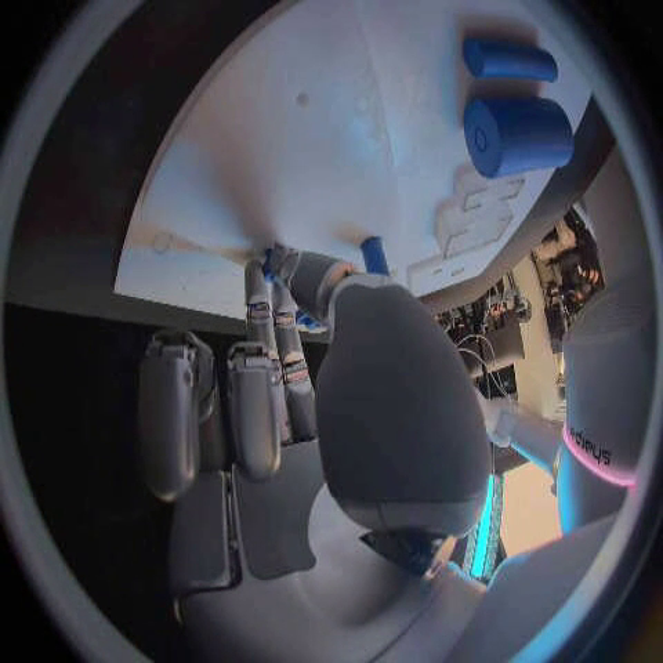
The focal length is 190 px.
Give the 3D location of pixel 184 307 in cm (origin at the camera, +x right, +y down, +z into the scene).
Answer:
(-16.2, -2.2, 17.3)

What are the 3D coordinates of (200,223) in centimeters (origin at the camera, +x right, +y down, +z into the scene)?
(-7.2, -5.0, 8.5)

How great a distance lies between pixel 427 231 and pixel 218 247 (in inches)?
6.80

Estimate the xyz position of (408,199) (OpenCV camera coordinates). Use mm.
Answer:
(56, -74, 111)

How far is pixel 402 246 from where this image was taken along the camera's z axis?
0.167 meters

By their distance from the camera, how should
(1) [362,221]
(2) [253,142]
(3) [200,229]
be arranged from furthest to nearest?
(1) [362,221] > (3) [200,229] > (2) [253,142]

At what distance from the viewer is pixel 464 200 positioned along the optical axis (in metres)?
0.098

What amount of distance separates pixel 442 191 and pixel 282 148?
0.363 ft

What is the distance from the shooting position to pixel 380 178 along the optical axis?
0.308 feet

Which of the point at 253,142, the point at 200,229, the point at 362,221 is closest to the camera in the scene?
the point at 253,142

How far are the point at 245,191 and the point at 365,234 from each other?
0.094 meters

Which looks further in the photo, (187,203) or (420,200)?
(420,200)

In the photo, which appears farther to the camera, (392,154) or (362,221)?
(362,221)

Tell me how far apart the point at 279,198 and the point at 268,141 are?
0.099 ft

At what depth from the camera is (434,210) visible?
124 millimetres

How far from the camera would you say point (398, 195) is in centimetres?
10.7

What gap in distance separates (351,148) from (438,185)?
7.0 cm

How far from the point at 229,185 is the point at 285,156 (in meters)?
0.029

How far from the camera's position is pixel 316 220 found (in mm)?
115

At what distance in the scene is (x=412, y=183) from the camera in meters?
0.098

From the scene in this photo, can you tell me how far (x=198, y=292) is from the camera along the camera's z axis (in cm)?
15.8

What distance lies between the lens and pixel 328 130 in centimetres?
6.5

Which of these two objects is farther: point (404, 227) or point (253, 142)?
point (404, 227)
